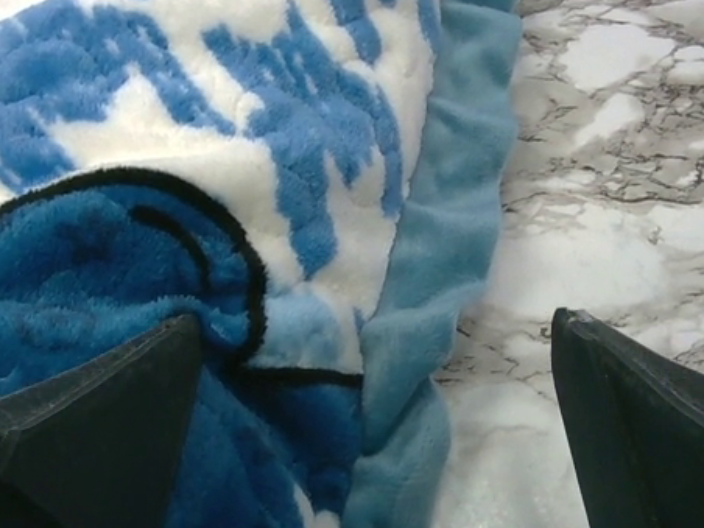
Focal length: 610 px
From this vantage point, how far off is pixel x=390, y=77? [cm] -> approx. 20.5cm
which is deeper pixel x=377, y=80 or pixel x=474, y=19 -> pixel x=474, y=19
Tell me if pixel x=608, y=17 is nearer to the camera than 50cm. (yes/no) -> yes
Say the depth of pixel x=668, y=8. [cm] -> approx. 29.6cm
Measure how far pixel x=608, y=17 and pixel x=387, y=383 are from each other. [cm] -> approx. 23.2cm
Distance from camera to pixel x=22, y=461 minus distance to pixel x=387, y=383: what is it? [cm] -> approx. -9.9cm
